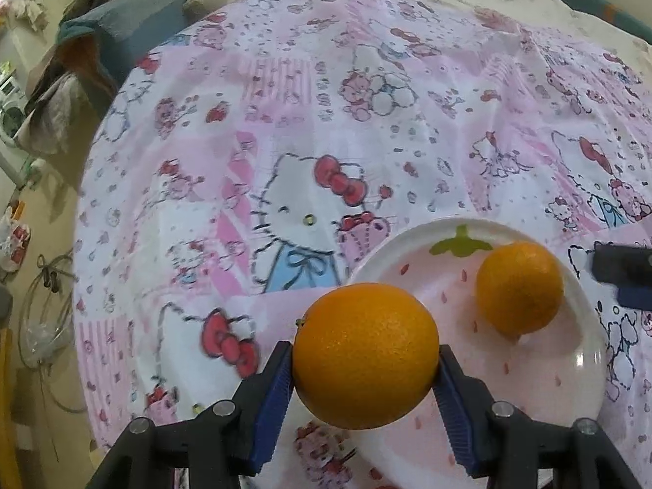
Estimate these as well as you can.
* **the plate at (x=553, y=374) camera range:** 184 mm.
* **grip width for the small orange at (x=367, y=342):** 52 mm.
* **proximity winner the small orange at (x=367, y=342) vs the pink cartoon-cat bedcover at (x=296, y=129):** The small orange.
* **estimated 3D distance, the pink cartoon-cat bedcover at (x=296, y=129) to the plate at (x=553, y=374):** 314 mm.
